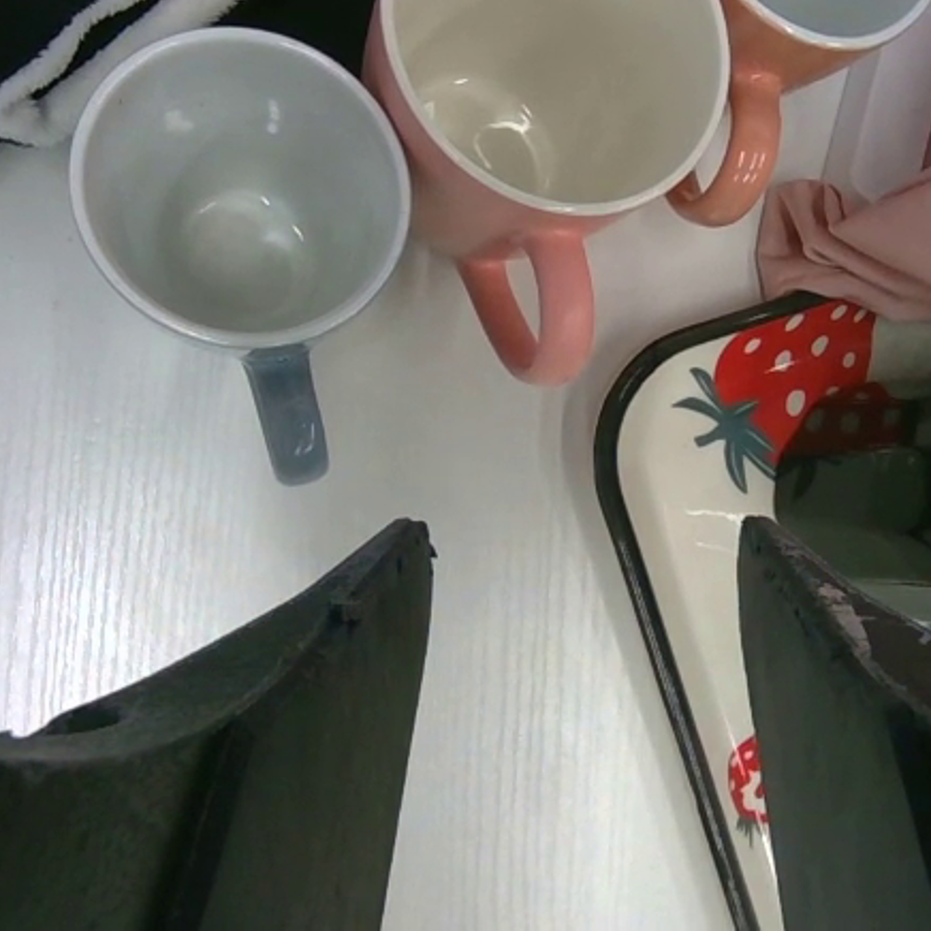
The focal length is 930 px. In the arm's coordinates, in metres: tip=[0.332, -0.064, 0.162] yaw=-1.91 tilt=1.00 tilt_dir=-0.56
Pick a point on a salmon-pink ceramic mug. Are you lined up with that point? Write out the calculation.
Salmon-pink ceramic mug: at (549, 39)
Spot straight below the gripper: (428, 518)
Offset right in the picture ≈ 0.026 m
Offset up in the picture ≈ 0.137 m
Picture right, in the arm's axes = (cos(yaw), sin(yaw)) = (cos(-1.91), sin(-1.91)) = (-0.333, -0.943)
Picture up, in the arm's axes = (-sin(yaw), cos(yaw)) = (0.943, -0.333)
Move = offset right × picture right + offset up × picture up = 0.026 × (-0.333, -0.943) + 0.137 × (0.943, -0.333) = (0.121, -0.070) m
Target = tip + move = (0.332, -0.064) + (0.121, -0.070) = (0.453, -0.134) m
Length of the move = √(0.121² + (-0.070)²) = 0.140 m
Lined up (within 0.02 m)? 0.140 ≥ 0.02, so no
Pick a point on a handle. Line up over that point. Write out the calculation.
Handle: at (543, 359)
Spot straight below the gripper: (428, 518)
Offset right in the picture ≈ 0.014 m
Offset up in the picture ≈ 0.039 m
Picture right, in the arm's axes = (cos(yaw), sin(yaw)) = (cos(-1.91), sin(-1.91)) = (-0.333, -0.943)
Picture up, in the arm's axes = (-sin(yaw), cos(yaw)) = (0.943, -0.333)
Move = offset right × picture right + offset up × picture up = 0.014 × (-0.333, -0.943) + 0.039 × (0.943, -0.333) = (0.032, -0.026) m
Target = tip + move = (0.332, -0.064) + (0.032, -0.026) = (0.364, -0.090) m
Length of the move = √(0.032² + (-0.026)²) = 0.041 m
Lined up before moving (within 0.02 m)? 0.041 ≥ 0.02, so no
